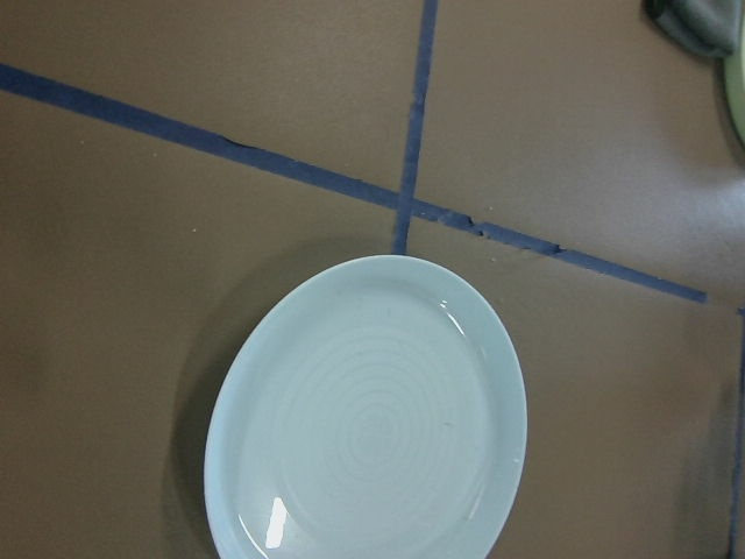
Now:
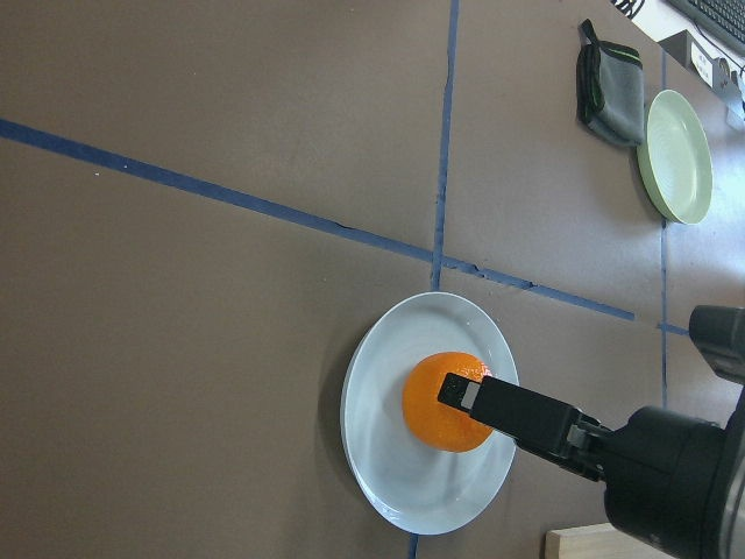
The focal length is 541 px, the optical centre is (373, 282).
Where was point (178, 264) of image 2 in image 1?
out of view
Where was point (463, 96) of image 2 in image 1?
out of view
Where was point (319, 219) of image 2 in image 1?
[188, 130]
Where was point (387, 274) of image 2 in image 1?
[314, 225]
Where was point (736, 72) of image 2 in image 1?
out of view
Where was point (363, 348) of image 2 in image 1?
[255, 346]
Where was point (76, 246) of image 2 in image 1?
out of view
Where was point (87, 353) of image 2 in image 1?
out of view
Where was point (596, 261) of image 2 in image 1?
[657, 218]
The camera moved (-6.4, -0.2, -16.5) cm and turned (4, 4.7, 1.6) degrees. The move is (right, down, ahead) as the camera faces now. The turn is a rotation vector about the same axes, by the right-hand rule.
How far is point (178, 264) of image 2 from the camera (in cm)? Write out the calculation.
Match in image 1: out of view, so can't triangulate
Depth ~ 33.9 cm
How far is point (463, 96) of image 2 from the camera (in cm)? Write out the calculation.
Match in image 1: out of view, so can't triangulate
Depth ~ 51.5 cm
